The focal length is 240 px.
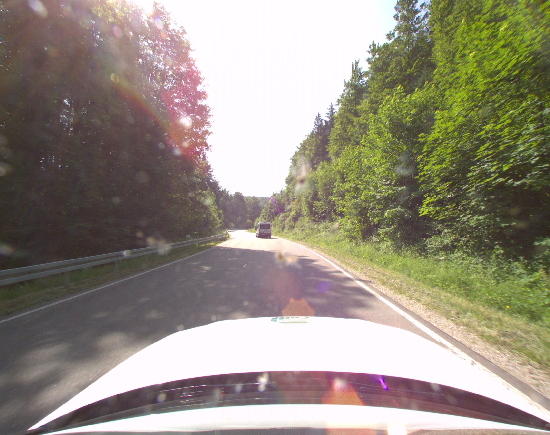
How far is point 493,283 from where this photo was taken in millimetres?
5222

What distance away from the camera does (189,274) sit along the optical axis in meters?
8.22

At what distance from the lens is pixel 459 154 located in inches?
284

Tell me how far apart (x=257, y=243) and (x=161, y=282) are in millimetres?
18067

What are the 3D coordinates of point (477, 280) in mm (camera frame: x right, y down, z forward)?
(5323, 1614, 5857)

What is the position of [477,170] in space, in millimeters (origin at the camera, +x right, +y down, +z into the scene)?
(5593, -1274, 6279)

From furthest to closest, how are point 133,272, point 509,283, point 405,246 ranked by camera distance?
point 405,246, point 133,272, point 509,283

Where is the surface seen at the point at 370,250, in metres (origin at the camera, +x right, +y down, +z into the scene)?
(5.27, 1.78, 12.67)

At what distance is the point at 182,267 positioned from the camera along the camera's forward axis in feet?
32.3

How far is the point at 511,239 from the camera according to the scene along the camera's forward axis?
6267mm

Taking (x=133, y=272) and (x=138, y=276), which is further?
(x=133, y=272)

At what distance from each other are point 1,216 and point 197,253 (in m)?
11.1

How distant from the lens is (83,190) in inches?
504

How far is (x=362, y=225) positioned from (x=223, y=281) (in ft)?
42.7

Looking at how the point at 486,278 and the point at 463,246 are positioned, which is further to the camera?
the point at 463,246

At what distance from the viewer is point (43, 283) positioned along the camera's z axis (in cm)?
802

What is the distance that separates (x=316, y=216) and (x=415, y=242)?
87.6ft

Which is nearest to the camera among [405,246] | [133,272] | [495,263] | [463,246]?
[495,263]

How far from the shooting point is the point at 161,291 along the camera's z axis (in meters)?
6.08

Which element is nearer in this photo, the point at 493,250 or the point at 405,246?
the point at 493,250

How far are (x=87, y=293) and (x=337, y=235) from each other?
21.0 meters

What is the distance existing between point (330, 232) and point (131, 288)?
21.4 metres

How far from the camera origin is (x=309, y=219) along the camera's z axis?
1618 inches
